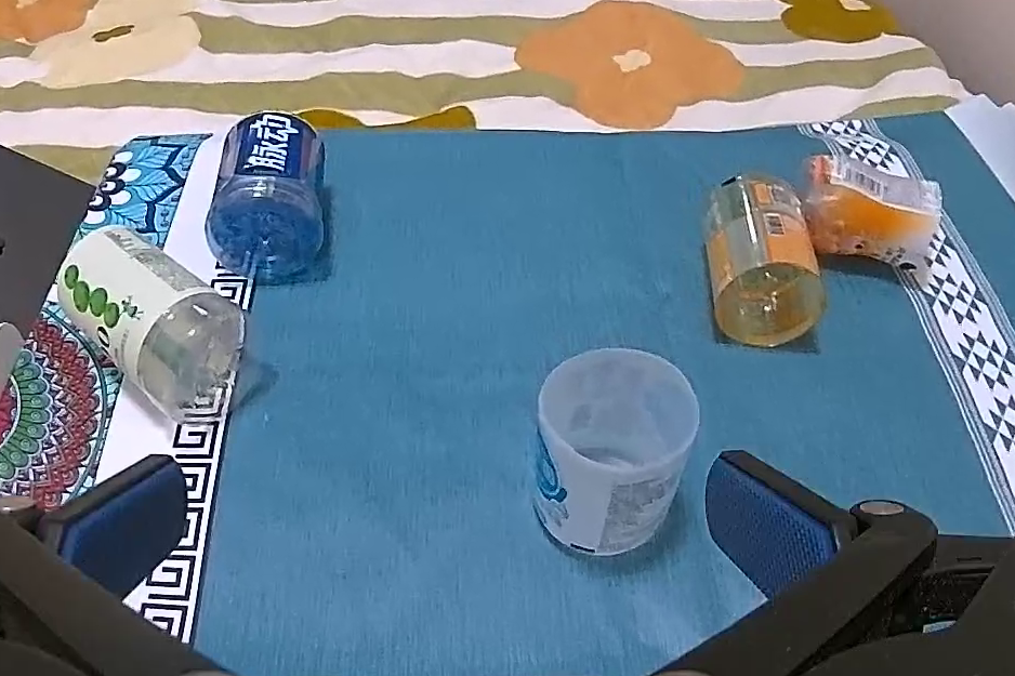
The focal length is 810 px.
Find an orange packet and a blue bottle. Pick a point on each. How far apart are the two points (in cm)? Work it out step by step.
Orange packet: pixel (868, 213), depth ≈ 42.3 cm
Blue bottle: pixel (267, 197), depth ≈ 42.3 cm
Difference across the image ≈ 34.1 cm
Depth difference = 42.3 - 42.3 = 0.0 cm
Straight-line distance = √(difference across the image² + depth difference²) = √(34.1² + 0.0²) = 34.1 cm
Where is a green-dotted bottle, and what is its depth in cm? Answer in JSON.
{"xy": [148, 316], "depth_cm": 35.9}
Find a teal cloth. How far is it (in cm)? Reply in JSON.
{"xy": [484, 283], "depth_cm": 45.4}
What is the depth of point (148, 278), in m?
0.375
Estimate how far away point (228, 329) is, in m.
0.392
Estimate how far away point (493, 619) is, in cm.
31.6
